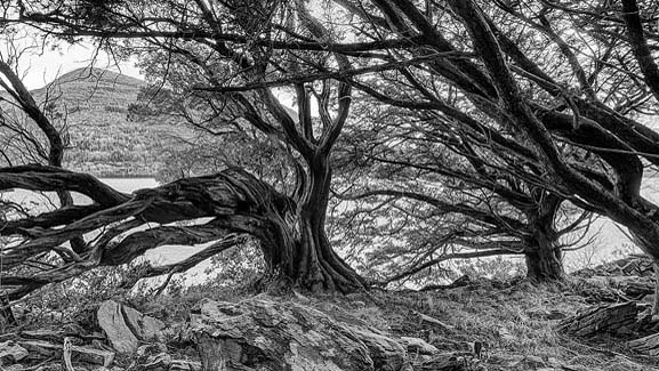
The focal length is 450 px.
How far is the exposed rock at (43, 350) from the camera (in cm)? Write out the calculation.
Opposite edges: (18, 343), (62, 349)
Actual span ≈ 21.6 cm
Span in pixels = √((62 − 18)² + (349 − 343)²) = 44 px
Distance from the camera = focal length × actual span / span in pixels = 450 × 21.6 / 44 = 220.9 cm
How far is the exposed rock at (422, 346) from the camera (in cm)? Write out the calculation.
Opposite edges: (398, 338), (439, 352)
Actual span ≈ 24.5 cm
Span in pixels = √((439 − 398)² + (352 − 338)²) = 43 px
Distance from the camera = focal length × actual span / span in pixels = 450 × 24.5 / 43 = 256.4 cm
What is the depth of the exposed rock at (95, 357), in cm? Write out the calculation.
Opposite edges: (67, 349), (115, 358)
Actual span ≈ 22.9 cm
Span in pixels = √((115 − 67)² + (358 − 349)²) = 49 px
Distance from the camera = focal length × actual span / span in pixels = 450 × 22.9 / 49 = 210.3 cm
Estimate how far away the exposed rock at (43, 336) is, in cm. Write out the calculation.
Opposite edges: (19, 332), (65, 337)
Actual span ≈ 24.3 cm
Span in pixels = √((65 − 19)² + (337 − 332)²) = 46 px
Distance from the camera = focal length × actual span / span in pixels = 450 × 24.3 / 46 = 237.7 cm
